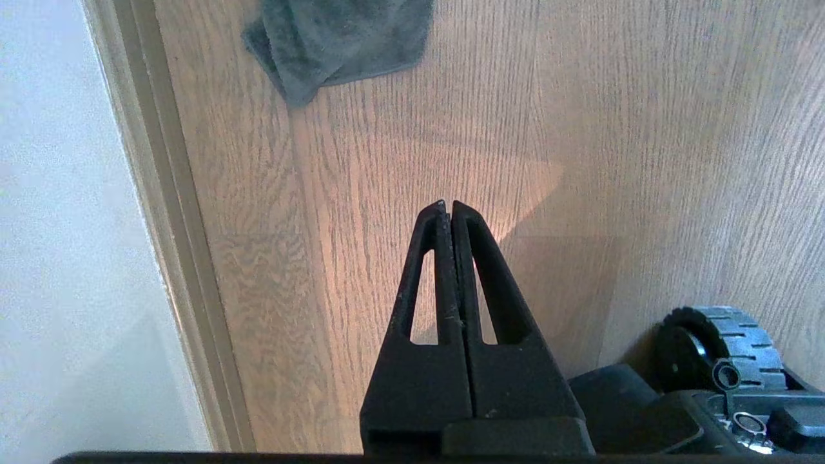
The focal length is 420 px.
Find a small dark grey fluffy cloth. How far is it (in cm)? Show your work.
Pixel: (322, 42)
Edges: (252, 53), (422, 53)
Apparent size = 422 − 252 = 170 px
True size ≈ 16.5 cm
Distance = focal length × true size / apparent size = 420 × 16.5 / 170 = 40.8 cm
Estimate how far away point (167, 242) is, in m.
0.426
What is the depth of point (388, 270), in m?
0.515
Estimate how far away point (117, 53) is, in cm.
35.6
